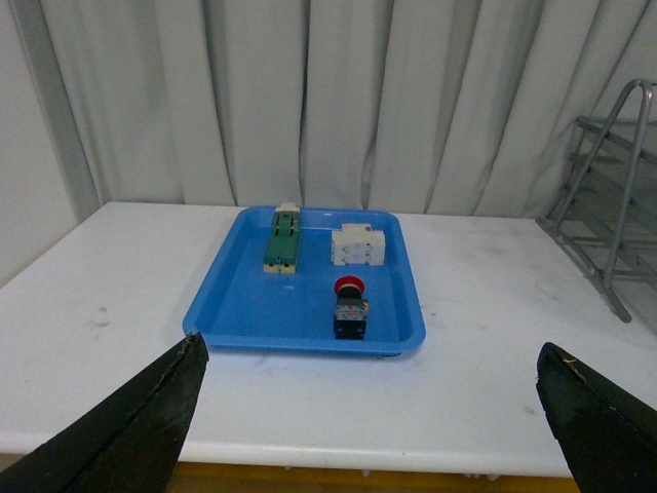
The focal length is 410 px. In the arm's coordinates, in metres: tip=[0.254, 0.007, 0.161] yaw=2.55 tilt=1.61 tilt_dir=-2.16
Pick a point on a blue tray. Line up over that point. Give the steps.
Blue tray: at (258, 309)
Where the gripper would land: below the image
Error right in the image ≈ -0.089 m
Error up in the image ≈ 0.340 m
Image right, in the arm's axes = (cos(yaw), sin(yaw)) = (cos(2.55), sin(2.55)) = (-0.830, 0.558)
Image up, in the arm's axes = (-sin(yaw), cos(yaw)) = (-0.558, -0.830)
Move = error right × image right + error up × image up = -0.089 × (-0.830, 0.558) + 0.340 × (-0.558, -0.830) = (-0.116, -0.332) m
New position = tip + move = (0.254, 0.007) + (-0.116, -0.332) = (0.138, -0.325) m
Distance to move = √((-0.116)² + (-0.332)²) = 0.352 m
Lined up before the move (within 0.02 m)? 0.352 ≥ 0.02, so no
